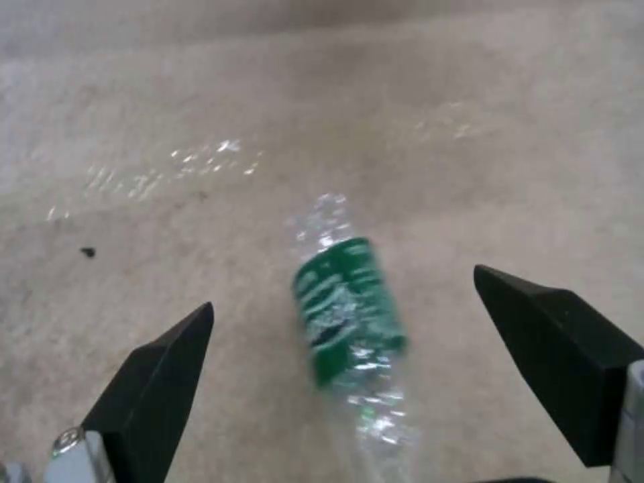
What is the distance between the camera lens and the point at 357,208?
11.34 inches

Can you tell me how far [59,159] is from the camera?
283 mm

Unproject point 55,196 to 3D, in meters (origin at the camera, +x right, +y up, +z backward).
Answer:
(-0.216, 0.026, -0.265)

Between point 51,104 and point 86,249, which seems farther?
point 51,104

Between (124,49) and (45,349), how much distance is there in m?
0.264

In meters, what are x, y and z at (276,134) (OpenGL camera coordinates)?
(-0.043, 0.077, -0.320)

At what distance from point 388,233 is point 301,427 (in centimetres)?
13.7

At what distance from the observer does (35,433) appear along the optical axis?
19.0cm

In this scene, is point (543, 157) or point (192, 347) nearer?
point (192, 347)

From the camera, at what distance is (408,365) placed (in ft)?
0.755

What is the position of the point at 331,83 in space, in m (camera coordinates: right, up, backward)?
(0.011, 0.129, -0.362)

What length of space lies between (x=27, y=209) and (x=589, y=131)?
55.4 cm

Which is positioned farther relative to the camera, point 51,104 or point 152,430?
point 51,104

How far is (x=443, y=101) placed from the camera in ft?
1.211

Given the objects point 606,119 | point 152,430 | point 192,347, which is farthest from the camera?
point 606,119

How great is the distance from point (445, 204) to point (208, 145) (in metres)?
0.222

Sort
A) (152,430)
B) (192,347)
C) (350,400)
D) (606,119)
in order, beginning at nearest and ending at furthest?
1. (152,430)
2. (192,347)
3. (350,400)
4. (606,119)

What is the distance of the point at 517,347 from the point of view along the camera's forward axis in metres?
0.103

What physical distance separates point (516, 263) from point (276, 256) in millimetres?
202

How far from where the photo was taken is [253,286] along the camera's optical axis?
9.69 inches

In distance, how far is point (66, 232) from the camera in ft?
0.824

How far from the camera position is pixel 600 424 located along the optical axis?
0.074 m

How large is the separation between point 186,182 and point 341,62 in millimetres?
207
